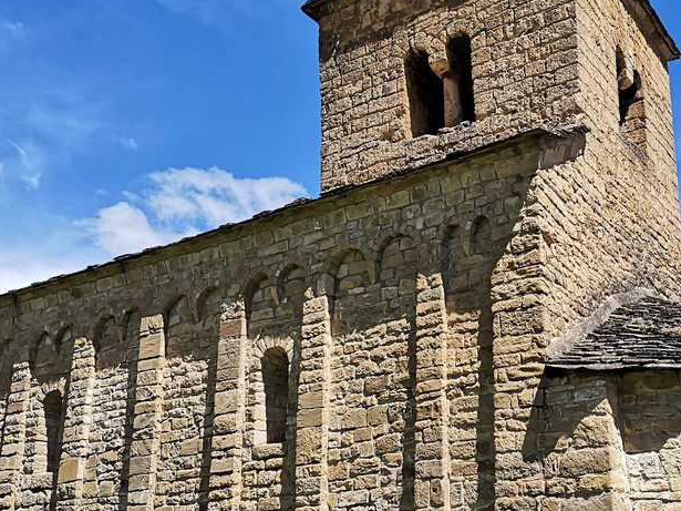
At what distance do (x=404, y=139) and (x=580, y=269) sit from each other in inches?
141

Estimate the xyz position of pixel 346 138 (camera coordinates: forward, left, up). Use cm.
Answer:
(1239, -10, 168)

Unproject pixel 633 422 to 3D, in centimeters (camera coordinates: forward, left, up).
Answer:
(779, -283, -161)

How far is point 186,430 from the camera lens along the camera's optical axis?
11328 mm

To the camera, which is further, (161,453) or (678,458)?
(161,453)

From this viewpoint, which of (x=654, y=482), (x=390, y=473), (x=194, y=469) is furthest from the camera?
(x=194, y=469)

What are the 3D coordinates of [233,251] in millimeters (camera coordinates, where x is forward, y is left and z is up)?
(11682, 1429, 47)

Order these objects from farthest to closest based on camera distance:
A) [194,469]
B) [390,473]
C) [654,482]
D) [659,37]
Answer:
[659,37] → [194,469] → [390,473] → [654,482]

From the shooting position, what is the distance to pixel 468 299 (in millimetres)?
8946

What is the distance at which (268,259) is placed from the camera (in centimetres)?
1123

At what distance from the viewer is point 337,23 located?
43.3ft

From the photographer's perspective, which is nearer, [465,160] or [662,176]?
[465,160]

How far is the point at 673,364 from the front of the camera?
758 cm

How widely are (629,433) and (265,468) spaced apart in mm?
4528

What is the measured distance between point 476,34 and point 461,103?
3.09ft

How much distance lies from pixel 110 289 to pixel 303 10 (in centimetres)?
520

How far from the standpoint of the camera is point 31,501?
13083mm

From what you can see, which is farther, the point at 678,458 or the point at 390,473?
the point at 390,473

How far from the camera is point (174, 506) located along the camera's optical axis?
36.1 feet

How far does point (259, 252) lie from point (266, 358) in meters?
1.44

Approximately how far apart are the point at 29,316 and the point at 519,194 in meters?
9.10

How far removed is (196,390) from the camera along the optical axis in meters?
11.5

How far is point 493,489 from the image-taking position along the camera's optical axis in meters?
8.08
